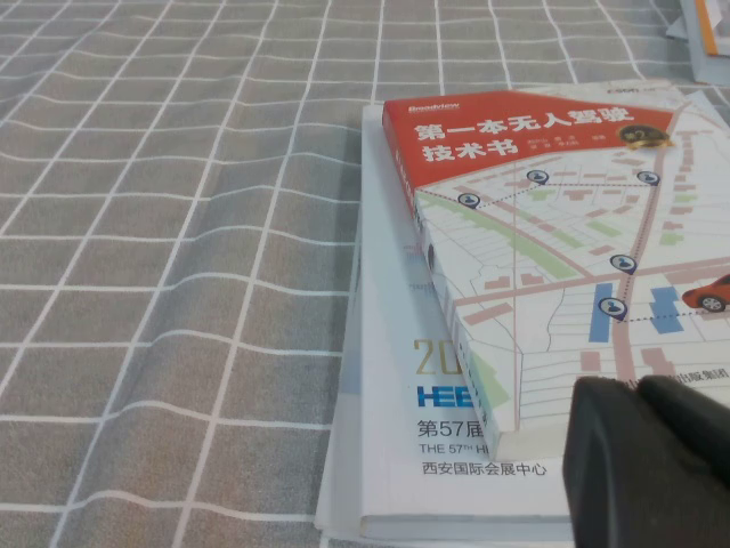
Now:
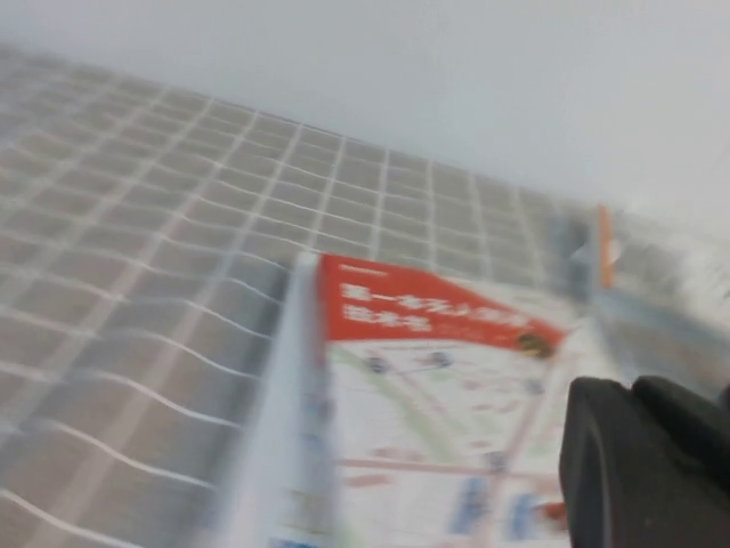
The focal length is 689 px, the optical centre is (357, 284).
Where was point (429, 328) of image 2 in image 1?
[516, 148]
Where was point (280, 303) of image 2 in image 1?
[357, 165]
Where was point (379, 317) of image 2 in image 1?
[460, 152]
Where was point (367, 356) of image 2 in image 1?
[456, 194]
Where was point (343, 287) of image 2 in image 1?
[415, 130]
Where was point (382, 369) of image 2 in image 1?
[475, 202]
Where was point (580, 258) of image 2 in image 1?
[676, 32]
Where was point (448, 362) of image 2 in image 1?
[546, 178]
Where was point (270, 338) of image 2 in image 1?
[357, 202]
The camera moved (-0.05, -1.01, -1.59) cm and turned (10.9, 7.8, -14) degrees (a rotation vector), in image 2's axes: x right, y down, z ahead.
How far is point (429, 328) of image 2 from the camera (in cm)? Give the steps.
Match in image 1: (516, 148)
Lens distortion: small
Corrected for the turn = (516, 148) rotated by (-10.9, -7.8, 14) degrees = (430, 311)
Parallax in y = 311 - 328 = -17 px
Pixels from centre = 311 - 284 = 27 px
Depth = (focal length * move down - pixels from centre * move ahead) / parallax = (689 * (-1.01) - 27 * (-1.59)) / (-17) = (-695.89 - (-42.93)) / (-17) = -652.96 / (-17) = 38.4 cm
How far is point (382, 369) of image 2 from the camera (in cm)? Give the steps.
Match in image 1: (475, 202)
Lens distortion: small
Corrected for the turn = (475, 202) rotated by (-10.9, -7.8, 14) degrees = (381, 352)
Parallax in y = 352 - 369 = -17 px
Pixels from centre = 352 - 284 = 68 px
Depth = (focal length * move down - pixels from centre * move ahead) / parallax = (689 * (-1.01) - 68 * (-1.59)) / (-17) = (-695.89 - (-108.12)) / (-17) = -587.77 / (-17) = 34.6 cm
